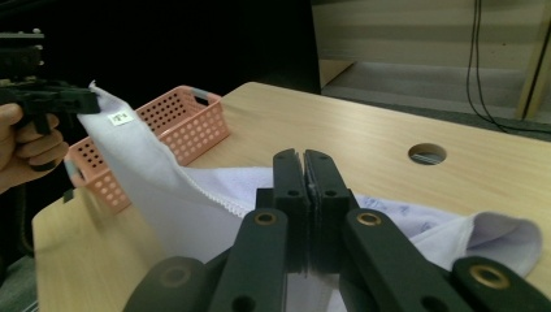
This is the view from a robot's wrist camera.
What's the distance to pixel column 147, row 299 from the camera position, in mm? Reply in plain English. Answer: 47 mm, roughly.
Where along the depth axis is pixel column 66, row 250, counting from the camera, in mm? Reply in plain English. Answer: Roughly 463 mm from the viewpoint.
Report the point-to-point distance between pixel column 400, row 25 and pixel column 147, row 299. In mm, please. Reply in plain English. Answer: Estimated: 1577 mm.
Which one is deeper in the image, pixel column 400, row 25 or pixel column 121, row 295? Reply in plain English. Answer: Pixel column 400, row 25 is more distant.
From this vantage point, how far off is pixel column 111, row 183, in mm? Reply in plain English. Answer: About 478 mm.
